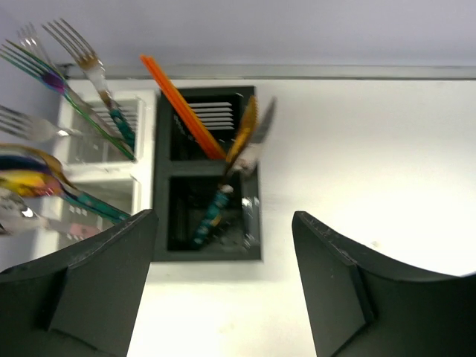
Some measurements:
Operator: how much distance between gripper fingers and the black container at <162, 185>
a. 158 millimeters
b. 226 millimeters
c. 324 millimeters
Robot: a
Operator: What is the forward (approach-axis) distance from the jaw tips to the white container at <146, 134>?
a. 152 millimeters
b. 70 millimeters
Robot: a
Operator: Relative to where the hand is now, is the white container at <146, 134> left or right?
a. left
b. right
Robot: a
